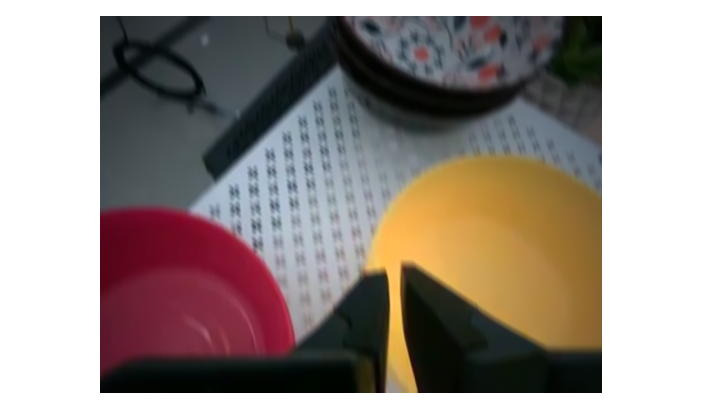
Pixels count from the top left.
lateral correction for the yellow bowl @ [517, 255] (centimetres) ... 6.9 right
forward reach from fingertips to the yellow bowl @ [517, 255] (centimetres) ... 6.0
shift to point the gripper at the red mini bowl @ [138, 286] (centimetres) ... 11.3 left; 3.3 down
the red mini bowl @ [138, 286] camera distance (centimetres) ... 16.5
